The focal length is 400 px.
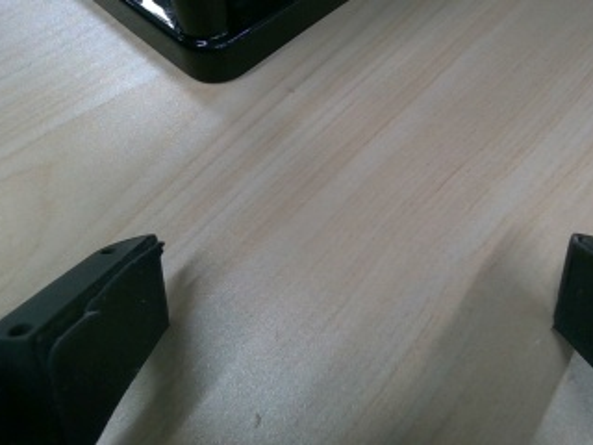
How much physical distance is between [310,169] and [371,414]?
65mm

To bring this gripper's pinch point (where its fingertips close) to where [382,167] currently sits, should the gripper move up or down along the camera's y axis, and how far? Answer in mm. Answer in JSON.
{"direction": "up", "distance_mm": 23}

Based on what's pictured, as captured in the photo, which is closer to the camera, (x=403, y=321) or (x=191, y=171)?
(x=403, y=321)

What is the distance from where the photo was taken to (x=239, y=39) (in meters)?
0.124

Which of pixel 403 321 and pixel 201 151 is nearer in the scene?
pixel 403 321

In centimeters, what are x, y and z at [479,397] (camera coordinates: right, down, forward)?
(4.1, 3.9, 8.7)

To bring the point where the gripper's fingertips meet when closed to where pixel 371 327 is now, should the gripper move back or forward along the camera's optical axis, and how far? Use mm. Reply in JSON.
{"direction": "back", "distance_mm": 17}

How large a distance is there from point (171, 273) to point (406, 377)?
0.062m

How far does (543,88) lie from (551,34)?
2.7 cm

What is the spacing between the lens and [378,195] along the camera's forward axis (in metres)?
0.111

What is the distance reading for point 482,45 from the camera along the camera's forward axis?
136 millimetres

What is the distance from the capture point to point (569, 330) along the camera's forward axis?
81mm

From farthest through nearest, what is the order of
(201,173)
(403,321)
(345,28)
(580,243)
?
(345,28) > (201,173) > (403,321) > (580,243)

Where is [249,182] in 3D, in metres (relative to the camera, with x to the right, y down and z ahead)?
(-0.013, -0.011, 0.115)

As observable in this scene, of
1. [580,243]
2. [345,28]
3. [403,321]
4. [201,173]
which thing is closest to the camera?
[580,243]

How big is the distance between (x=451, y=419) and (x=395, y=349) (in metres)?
0.019

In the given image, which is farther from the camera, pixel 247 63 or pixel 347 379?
pixel 247 63

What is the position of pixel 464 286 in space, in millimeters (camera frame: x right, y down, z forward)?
(42, 16, 98)

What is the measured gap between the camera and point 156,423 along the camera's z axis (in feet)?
0.291

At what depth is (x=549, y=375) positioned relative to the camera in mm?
88

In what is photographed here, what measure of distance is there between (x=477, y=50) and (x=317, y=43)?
2.17 inches

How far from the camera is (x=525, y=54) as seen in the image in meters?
0.133

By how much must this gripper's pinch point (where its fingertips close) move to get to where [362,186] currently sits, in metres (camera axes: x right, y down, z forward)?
(0.002, -0.018, 0.000)

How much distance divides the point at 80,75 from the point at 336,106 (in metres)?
0.085

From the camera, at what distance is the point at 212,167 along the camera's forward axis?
0.386ft

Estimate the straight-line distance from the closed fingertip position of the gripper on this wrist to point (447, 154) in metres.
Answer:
0.039

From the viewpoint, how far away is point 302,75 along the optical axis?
5.22 inches
